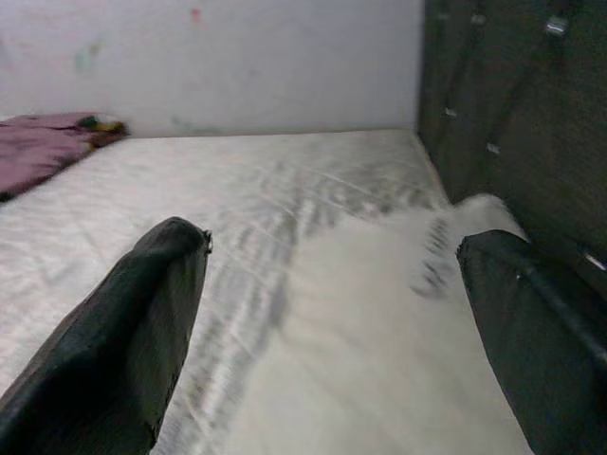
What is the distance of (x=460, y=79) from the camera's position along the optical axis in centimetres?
72.2

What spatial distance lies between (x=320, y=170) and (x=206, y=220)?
337 mm

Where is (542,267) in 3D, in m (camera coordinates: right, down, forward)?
(0.046, 0.008, 0.075)

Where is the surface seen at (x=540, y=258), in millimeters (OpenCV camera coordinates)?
(48, 7, 78)

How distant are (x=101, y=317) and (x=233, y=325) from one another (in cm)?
51.3

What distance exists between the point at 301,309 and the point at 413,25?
1033mm

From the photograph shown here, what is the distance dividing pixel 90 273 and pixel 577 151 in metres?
0.729

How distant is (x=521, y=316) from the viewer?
77 millimetres

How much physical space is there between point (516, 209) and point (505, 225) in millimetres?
57

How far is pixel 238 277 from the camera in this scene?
0.646 metres

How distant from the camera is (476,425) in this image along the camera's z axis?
22.9 cm

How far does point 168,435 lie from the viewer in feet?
1.363

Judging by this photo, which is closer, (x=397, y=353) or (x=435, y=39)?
(x=397, y=353)

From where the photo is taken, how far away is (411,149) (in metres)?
1.070

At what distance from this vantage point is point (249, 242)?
73.7cm

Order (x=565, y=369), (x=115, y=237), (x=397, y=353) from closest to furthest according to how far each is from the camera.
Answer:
(x=565, y=369) < (x=397, y=353) < (x=115, y=237)

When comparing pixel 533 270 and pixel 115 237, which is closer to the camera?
pixel 533 270

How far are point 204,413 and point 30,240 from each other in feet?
2.019

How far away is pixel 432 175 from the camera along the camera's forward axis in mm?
918

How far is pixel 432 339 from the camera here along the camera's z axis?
28.9 centimetres

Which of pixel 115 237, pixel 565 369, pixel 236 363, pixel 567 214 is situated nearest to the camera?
pixel 565 369

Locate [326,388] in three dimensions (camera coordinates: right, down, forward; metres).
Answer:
(0.016, 0.114, 0.268)

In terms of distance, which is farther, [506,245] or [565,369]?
[506,245]
